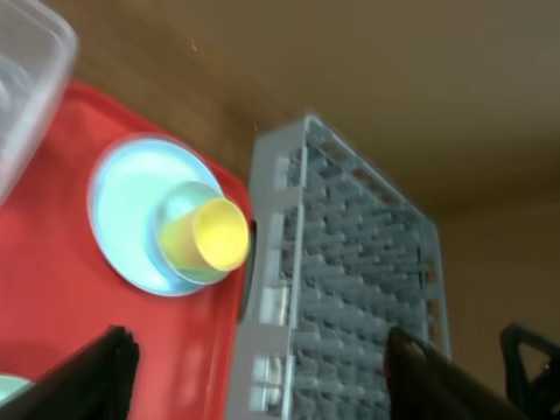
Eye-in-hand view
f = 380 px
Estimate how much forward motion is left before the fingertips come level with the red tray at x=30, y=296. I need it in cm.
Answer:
19.8 cm more.
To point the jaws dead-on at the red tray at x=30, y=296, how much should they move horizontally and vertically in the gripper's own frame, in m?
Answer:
In gripper coordinates, pointing the fingers straight at the red tray at x=30, y=296 calls for a shift of 0.205 m to the left and 0.145 m down.
